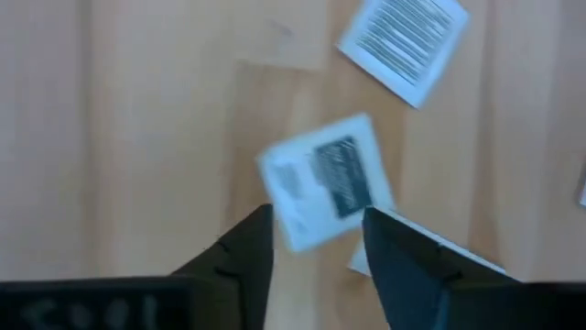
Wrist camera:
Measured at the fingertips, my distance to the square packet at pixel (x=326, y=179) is 0.035 m.
